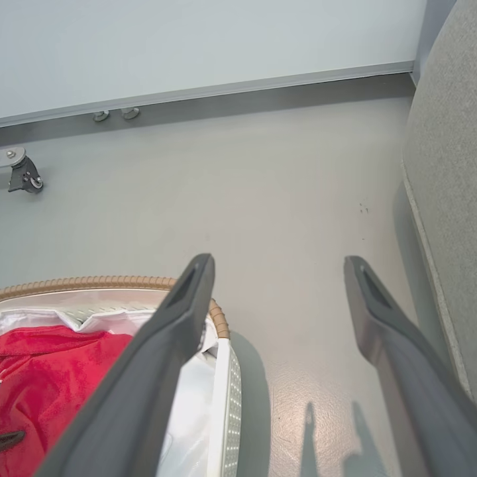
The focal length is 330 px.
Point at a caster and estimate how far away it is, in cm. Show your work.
Pixel: (21, 176)
Edge pixels: (25, 191), (27, 157)
Apparent size = √((27 - 25)² + (191 - 157)²) = 34 px
Physical size ≈ 6.4 cm
Distance from the camera = focal length · physical size / apparent size = 330 · 6.4 / 34 = 62.1 cm
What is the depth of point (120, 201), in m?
0.571
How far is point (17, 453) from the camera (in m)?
0.275
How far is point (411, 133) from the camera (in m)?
0.341
